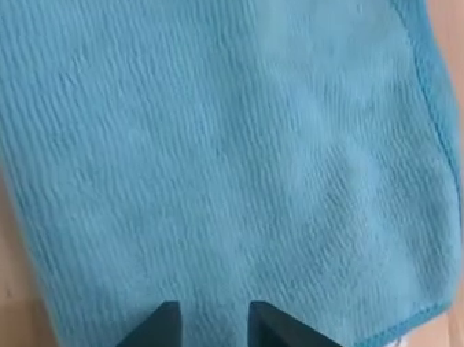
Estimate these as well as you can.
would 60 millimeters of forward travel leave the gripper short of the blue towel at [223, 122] No.
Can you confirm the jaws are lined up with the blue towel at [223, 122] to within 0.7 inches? No.
